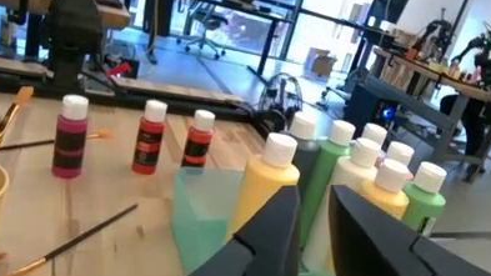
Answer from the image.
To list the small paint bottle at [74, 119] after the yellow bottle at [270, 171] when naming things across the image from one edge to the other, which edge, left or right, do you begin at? right
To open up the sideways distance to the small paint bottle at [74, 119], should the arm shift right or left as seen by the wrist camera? right
